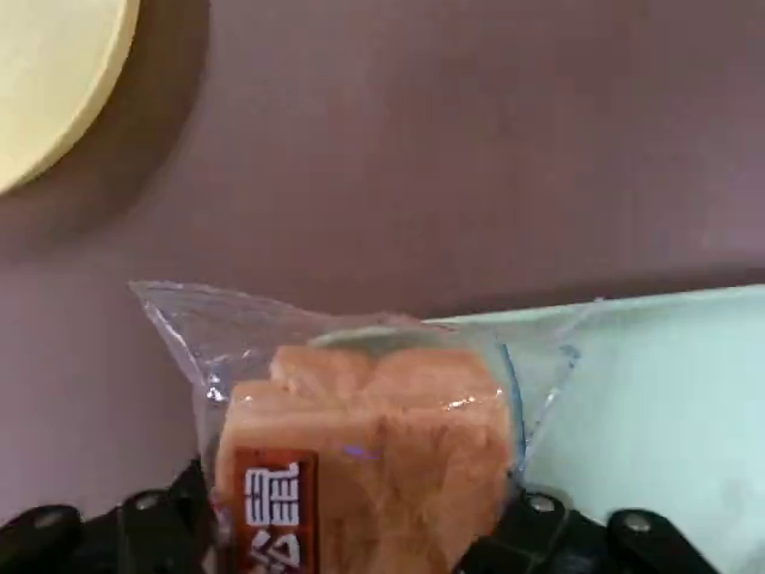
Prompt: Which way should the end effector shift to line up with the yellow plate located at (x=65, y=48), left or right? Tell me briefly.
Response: From what I can see, left.

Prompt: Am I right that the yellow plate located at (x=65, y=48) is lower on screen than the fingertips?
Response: No.

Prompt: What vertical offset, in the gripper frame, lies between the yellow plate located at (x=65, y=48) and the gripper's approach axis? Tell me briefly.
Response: Nudge it 132 mm up.

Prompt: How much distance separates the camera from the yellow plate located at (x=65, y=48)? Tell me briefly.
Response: Somewhere near 153 mm.

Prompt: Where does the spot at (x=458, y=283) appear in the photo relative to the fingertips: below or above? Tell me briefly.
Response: The spot at (x=458, y=283) appears above the fingertips in the photo.

